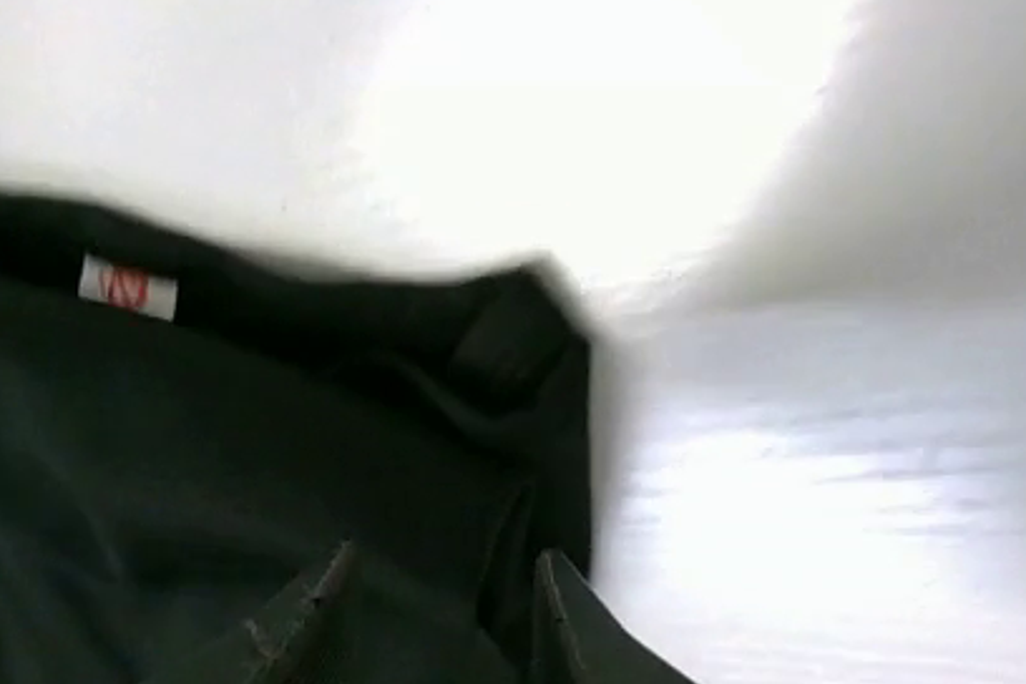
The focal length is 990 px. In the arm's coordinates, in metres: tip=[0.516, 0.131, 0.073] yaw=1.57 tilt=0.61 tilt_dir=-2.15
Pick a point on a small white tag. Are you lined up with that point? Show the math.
Small white tag: pixel (129, 292)
Where the gripper would land, going straight down: (576, 433)
Error right in the picture ≈ -0.107 m
Error up in the picture ≈ 0.008 m
Picture right, in the arm's axes = (cos(yaw), sin(yaw)) = (cos(1.57), sin(1.57)) = (0.001, 1.000)
Picture up, in the arm's axes = (-sin(yaw), cos(yaw)) = (-1.000, 0.001)
Move = error right × picture right + error up × picture up = -0.107 × (0.001, 1.000) + 0.008 × (-1.000, 0.001) = (-0.008, -0.107) m
Goal = tip + move = (0.516, 0.131) + (-0.008, -0.107) = (0.508, 0.024) m
Length of the move = √((-0.008)² + (-0.107)²) = 0.107 m
Lined up (within 0.02 m)? 0.107 ≥ 0.02, so no
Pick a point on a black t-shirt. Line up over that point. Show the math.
Black t-shirt: pixel (159, 461)
Where the gripper would land, going straight down: (576, 433)
Error right in the picture ≈ -0.076 m
Error up in the picture ≈ -0.013 m
Picture right, in the arm's axes = (cos(yaw), sin(yaw)) = (cos(1.57), sin(1.57)) = (0.001, 1.000)
Picture up, in the arm's axes = (-sin(yaw), cos(yaw)) = (-1.000, 0.001)
Move = error right × picture right + error up × picture up = -0.076 × (0.001, 1.000) + (-0.013) × (-1.000, 0.001) = (0.013, -0.076) m
Goal = tip + move = (0.516, 0.131) + (0.013, -0.076) = (0.529, 0.055) m
Length of the move = √(0.013² + (-0.076)²) = 0.077 m
Lined up before moving (within 0.02 m)? 0.077 ≥ 0.02, so no
